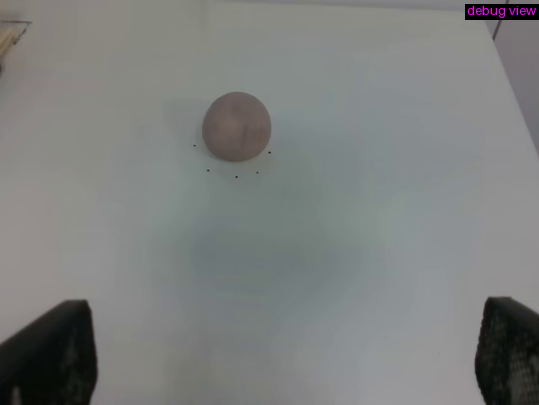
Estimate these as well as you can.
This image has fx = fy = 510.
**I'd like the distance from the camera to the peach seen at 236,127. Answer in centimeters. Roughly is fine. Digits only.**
47

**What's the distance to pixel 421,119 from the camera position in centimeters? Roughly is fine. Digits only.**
55

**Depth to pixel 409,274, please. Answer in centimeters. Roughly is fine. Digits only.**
42

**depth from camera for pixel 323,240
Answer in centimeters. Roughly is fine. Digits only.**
45

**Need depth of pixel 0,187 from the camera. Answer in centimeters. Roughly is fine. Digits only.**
48

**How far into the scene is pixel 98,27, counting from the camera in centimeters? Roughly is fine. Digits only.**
66

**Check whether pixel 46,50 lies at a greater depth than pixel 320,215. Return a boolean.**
true

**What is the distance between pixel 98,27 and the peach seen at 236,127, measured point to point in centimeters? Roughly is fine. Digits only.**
30

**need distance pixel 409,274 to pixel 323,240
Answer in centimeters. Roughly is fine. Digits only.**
8

